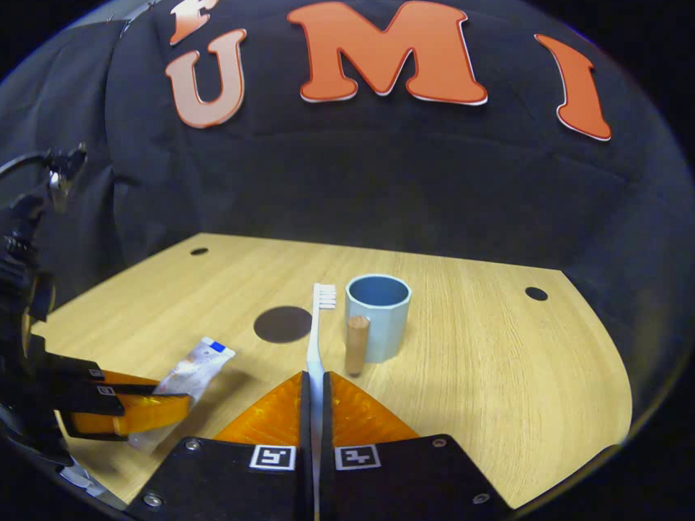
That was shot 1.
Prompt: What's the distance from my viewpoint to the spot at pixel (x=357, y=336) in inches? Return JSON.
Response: {"estimate_in": 9.5}

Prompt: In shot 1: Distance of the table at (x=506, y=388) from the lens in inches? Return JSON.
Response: {"estimate_in": 9.5}

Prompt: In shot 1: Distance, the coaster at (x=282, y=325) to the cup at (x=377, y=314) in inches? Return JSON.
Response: {"estimate_in": 7.1}

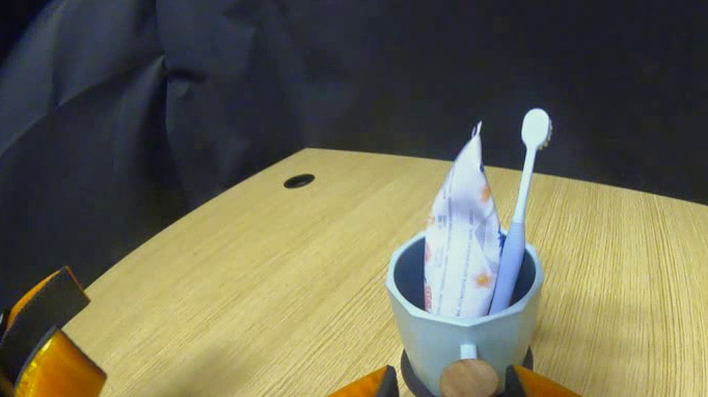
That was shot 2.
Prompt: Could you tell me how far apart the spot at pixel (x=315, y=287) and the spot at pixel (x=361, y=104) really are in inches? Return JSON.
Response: {"estimate_in": 13.4}

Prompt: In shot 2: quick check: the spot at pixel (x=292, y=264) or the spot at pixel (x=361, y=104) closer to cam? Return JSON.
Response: {"estimate": "spot at pixel (x=292, y=264)"}

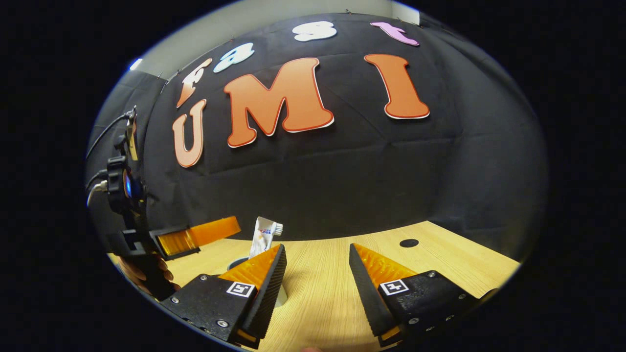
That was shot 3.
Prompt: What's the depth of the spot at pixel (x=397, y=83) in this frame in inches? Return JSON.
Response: {"estimate_in": 14.4}

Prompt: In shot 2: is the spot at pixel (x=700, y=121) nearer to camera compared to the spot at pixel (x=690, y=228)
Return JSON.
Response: {"estimate": true}

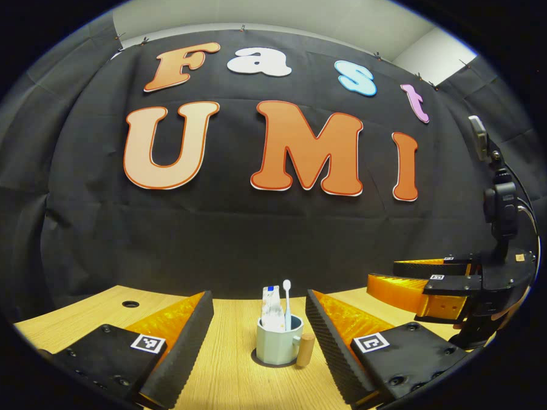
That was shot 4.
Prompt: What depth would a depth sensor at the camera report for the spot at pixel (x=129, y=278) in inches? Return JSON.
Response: {"estimate_in": 19.5}

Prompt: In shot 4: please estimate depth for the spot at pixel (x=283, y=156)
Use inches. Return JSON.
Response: {"estimate_in": 22.1}

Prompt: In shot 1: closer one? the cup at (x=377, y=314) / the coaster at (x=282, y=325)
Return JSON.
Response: {"estimate": "cup"}

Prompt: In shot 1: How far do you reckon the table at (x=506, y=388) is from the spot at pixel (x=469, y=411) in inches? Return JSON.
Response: {"estimate_in": 2.6}

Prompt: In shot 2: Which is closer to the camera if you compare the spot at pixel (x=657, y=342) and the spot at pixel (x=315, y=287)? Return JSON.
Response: {"estimate": "spot at pixel (x=657, y=342)"}

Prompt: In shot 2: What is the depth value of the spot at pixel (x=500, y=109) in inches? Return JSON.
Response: {"estimate_in": 15.1}

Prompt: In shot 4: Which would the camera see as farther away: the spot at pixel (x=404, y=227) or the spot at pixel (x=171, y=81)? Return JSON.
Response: {"estimate": "spot at pixel (x=404, y=227)"}

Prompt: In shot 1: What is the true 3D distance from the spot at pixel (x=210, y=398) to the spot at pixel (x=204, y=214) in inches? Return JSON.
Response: {"estimate_in": 27.1}

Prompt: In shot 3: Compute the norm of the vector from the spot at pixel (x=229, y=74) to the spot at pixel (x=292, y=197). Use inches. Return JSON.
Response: {"estimate_in": 26.3}

